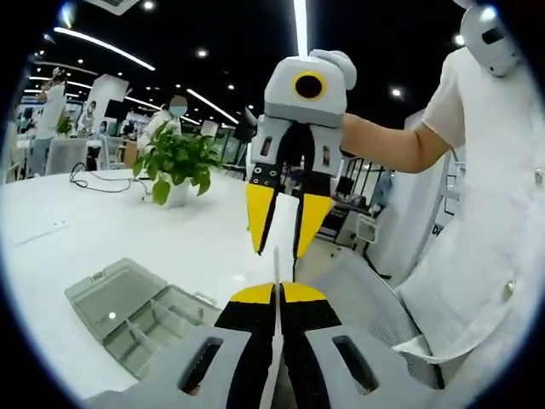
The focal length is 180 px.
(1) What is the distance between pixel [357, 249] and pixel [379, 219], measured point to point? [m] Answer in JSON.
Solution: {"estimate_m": 0.70}
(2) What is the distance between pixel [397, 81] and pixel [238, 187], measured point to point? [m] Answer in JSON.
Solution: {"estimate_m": 2.80}
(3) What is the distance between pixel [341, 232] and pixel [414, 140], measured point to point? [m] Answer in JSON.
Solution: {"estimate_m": 2.94}
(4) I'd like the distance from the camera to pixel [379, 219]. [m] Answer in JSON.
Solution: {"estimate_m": 2.49}
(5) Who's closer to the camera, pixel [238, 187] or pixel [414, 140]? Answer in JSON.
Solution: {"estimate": "pixel [414, 140]"}
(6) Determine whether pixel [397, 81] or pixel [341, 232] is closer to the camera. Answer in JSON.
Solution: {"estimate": "pixel [397, 81]"}
